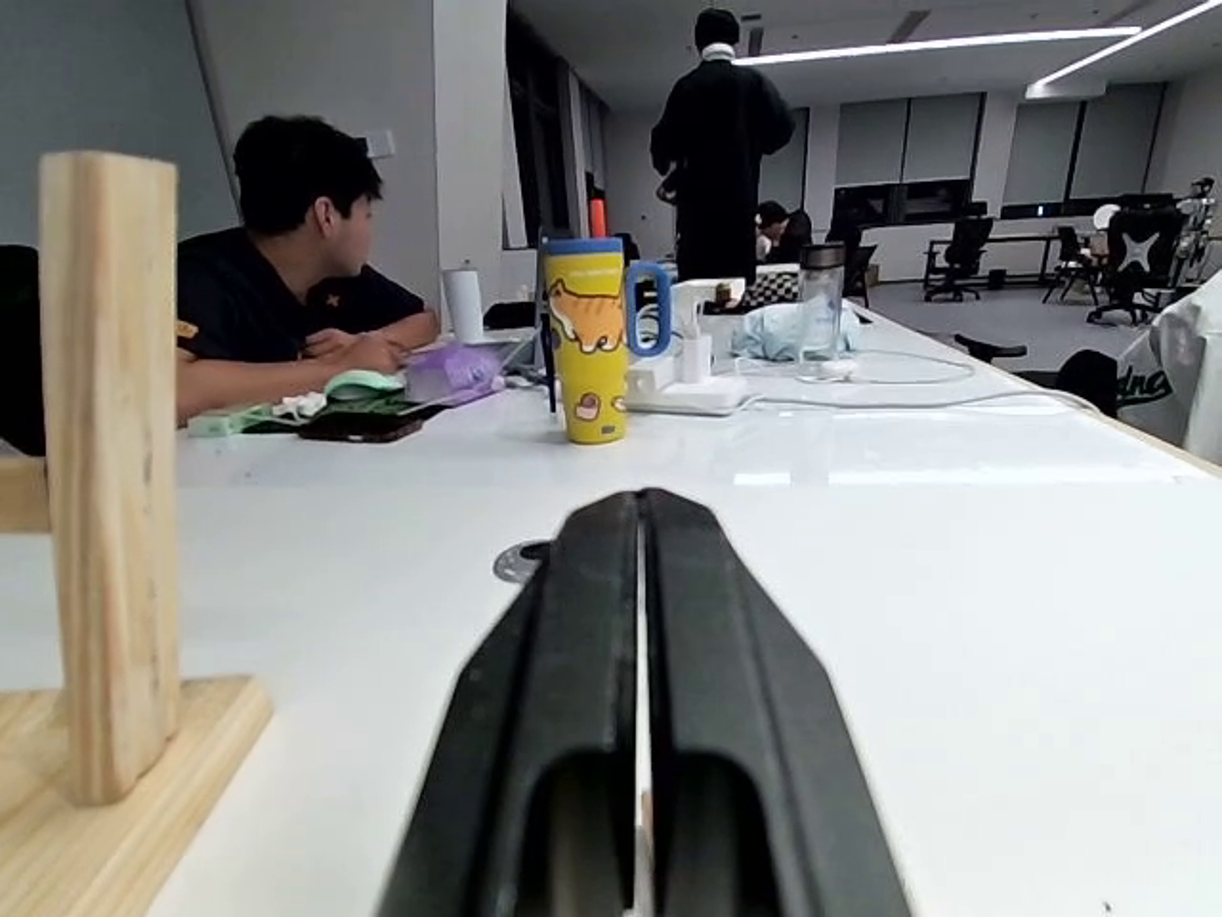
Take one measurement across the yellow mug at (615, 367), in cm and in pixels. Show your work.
Real size ≈ 20.6 cm
Endpoints: (601, 239), (623, 437)
Size in pixels = sqrt((623 - 601)^2 + (437 - 239)^2) = 199 px
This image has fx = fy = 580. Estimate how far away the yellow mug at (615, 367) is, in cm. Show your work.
Depth = focal length * real size / size in pixels = 580 * 20.6 / 199 = 60.0 cm
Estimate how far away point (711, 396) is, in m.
0.713
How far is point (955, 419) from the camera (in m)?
0.633
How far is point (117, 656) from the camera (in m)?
0.203
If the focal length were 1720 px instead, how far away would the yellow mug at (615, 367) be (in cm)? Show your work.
Depth = focal length * real size / size in pixels = 1720 * 20.6 / 199 = 178.1 cm
